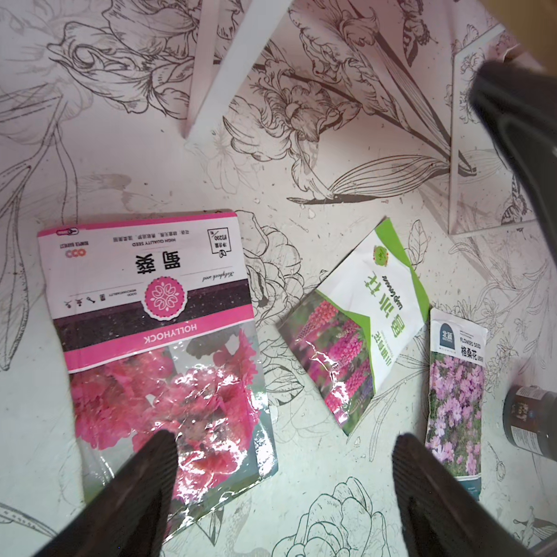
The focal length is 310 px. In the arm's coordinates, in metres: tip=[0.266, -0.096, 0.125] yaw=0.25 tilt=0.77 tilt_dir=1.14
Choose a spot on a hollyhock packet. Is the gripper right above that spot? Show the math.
Hollyhock packet: at (146, 283)
Going straight down, the gripper lands at: (192, 379)
Gap right in the picture ≈ -0.029 m
Gap up in the picture ≈ 0.054 m
Picture right, in the arm's axes = (cos(yaw), sin(yaw)) = (cos(0.25), sin(0.25)) = (0.969, 0.247)
Picture up, in the arm's axes = (-sin(yaw), cos(yaw)) = (-0.247, 0.969)
Move = gap right * picture right + gap up * picture up = -0.029 * (0.969, 0.247) + 0.054 * (-0.247, 0.969) = (-0.041, 0.045) m
Target = tip + move = (0.266, -0.096) + (-0.041, 0.045) = (0.225, -0.051) m
Length of the move = sqrt((-0.041)^2 + 0.045^2) = 0.061 m
Lined up (within 0.02 m)? 0.061 >= 0.02, so no
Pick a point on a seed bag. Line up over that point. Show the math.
Seed bag: at (350, 327)
Going straight down, the gripper lands at: (192, 379)
Gap right in the picture ≈ 0.128 m
Gap up in the picture ≈ 0.024 m
Picture right, in the arm's axes = (cos(yaw), sin(yaw)) = (cos(0.25), sin(0.25)) = (0.969, 0.247)
Picture up, in the arm's axes = (-sin(yaw), cos(yaw)) = (-0.247, 0.969)
Move = gap right * picture right + gap up * picture up = 0.128 * (0.969, 0.247) + 0.024 * (-0.247, 0.969) = (0.118, 0.055) m
Target = tip + move = (0.266, -0.096) + (0.118, 0.055) = (0.384, -0.041) m
Length of the move = sqrt(0.118^2 + 0.055^2) = 0.130 m
Lined up before moving (within 0.02 m)? 0.130 >= 0.02, so no
